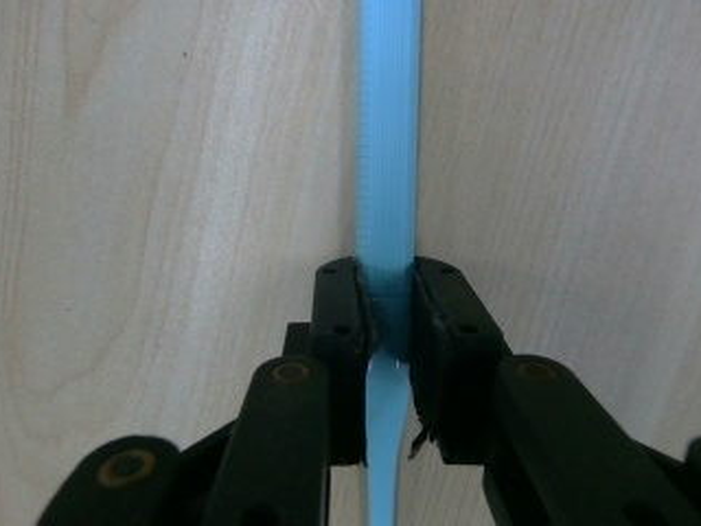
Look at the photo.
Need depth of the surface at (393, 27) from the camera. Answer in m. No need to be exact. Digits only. 0.08
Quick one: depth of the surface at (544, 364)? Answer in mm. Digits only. 66
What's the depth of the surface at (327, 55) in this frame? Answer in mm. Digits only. 99
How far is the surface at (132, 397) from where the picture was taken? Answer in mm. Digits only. 114
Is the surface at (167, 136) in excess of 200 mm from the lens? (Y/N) N
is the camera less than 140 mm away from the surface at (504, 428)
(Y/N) Y
